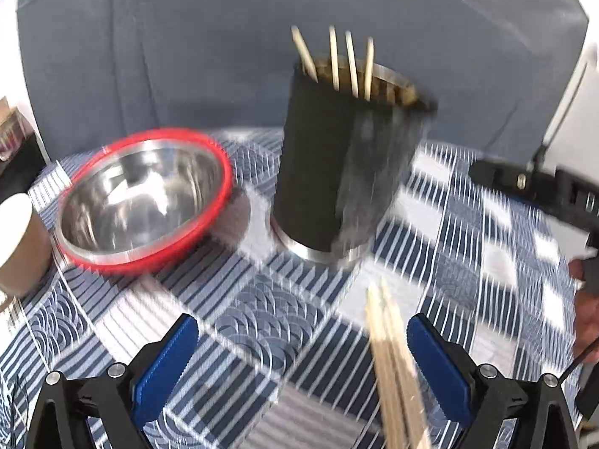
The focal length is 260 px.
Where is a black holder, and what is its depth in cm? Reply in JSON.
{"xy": [347, 148], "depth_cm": 14.7}
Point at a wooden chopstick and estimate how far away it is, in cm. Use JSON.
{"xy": [303, 50], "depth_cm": 15.0}
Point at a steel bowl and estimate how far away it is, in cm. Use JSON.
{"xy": [145, 199], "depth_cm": 23.8}
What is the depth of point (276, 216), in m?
0.243
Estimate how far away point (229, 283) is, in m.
0.218
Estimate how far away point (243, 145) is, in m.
0.345
